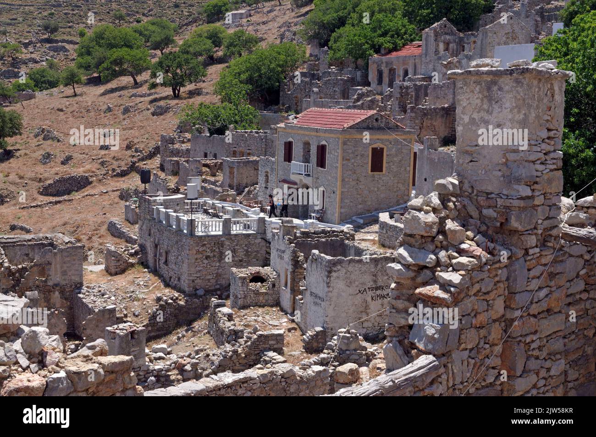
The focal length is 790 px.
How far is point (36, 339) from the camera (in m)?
6.805
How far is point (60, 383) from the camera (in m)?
6.492
